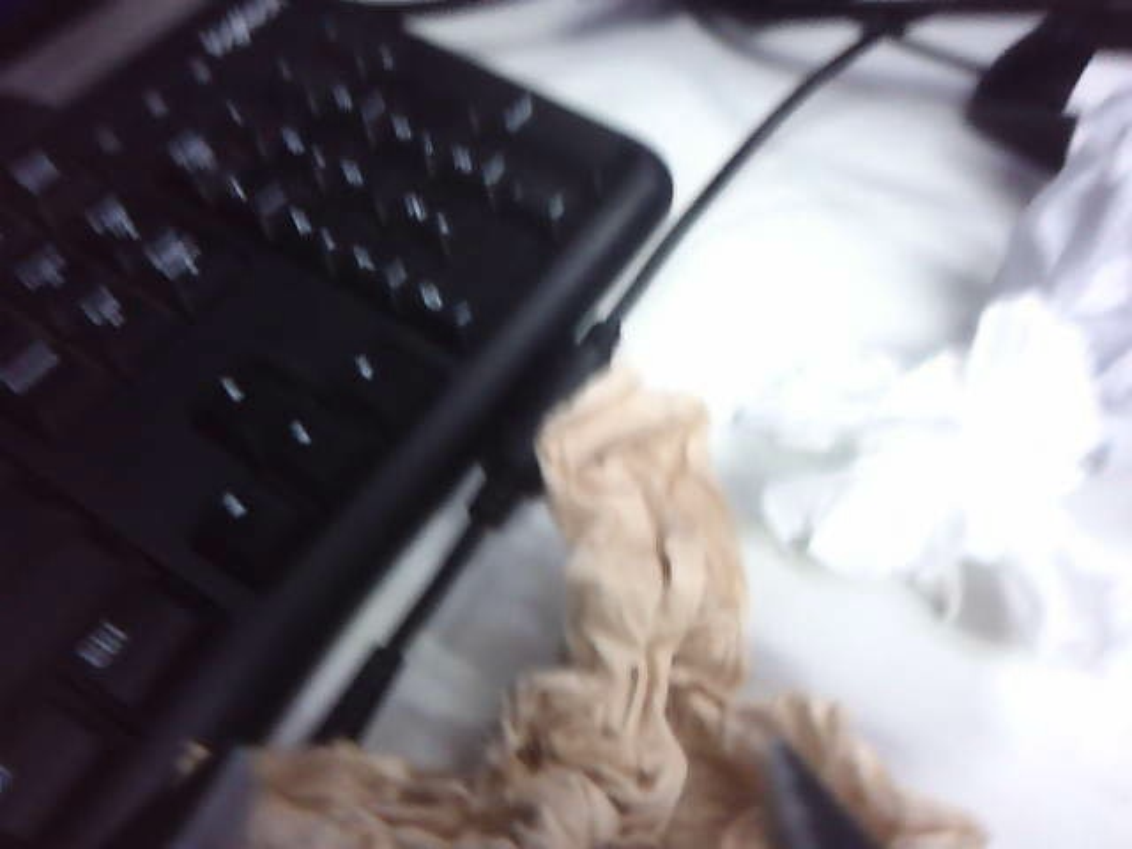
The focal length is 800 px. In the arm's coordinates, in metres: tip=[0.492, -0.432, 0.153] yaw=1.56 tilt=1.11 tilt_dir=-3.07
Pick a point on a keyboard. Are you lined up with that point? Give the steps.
Keyboard: pixel (296, 248)
Spot straight below the gripper: (545, 793)
Gap right in the image ≈ -0.054 m
Gap up in the image ≈ 0.102 m
Image right, in the arm's axes = (cos(yaw), sin(yaw)) = (cos(1.56), sin(1.56)) = (0.011, 1.000)
Image up, in the arm's axes = (-sin(yaw), cos(yaw)) = (-1.000, 0.011)
Move = gap right * image right + gap up * image up = -0.054 * (0.011, 1.000) + 0.102 * (-1.000, 0.011) = (-0.103, -0.053) m
New position = tip + move = (0.492, -0.432) + (-0.103, -0.053) = (0.389, -0.485) m
Length of the move = sqrt((-0.103)^2 + (-0.053)^2) = 0.116 m
Lined up (within 0.02 m)? 0.116 >= 0.02, so no
